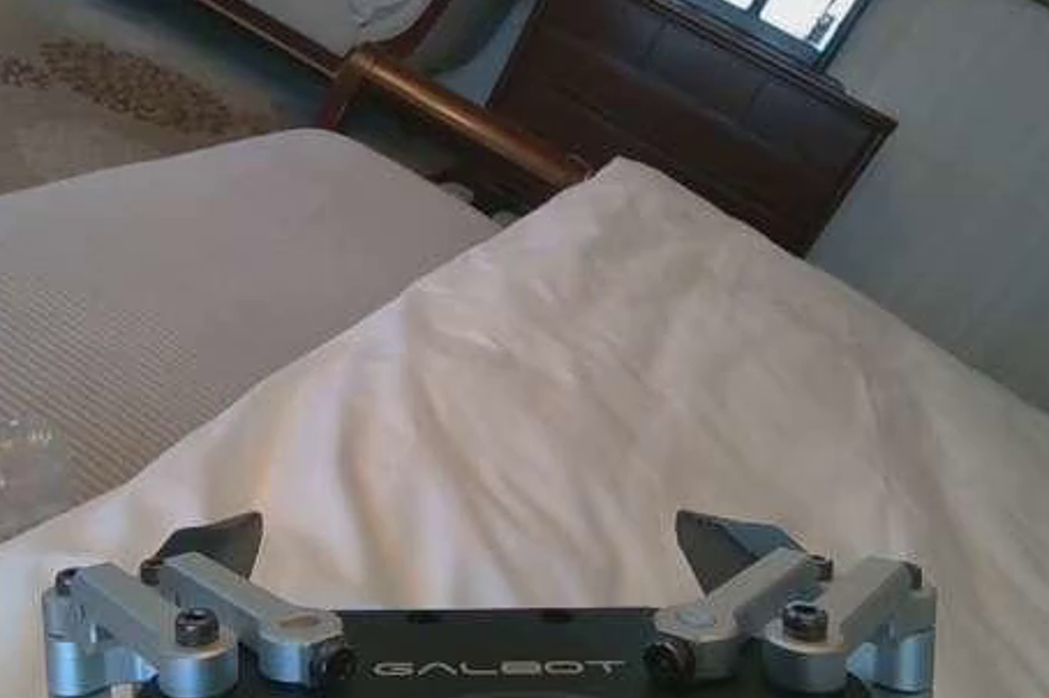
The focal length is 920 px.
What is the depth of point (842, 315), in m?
1.251
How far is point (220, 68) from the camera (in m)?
3.137
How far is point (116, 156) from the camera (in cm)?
217.1
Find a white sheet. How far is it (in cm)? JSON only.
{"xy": [627, 361], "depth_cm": 77.7}
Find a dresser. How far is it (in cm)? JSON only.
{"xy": [615, 72], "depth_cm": 293.2}
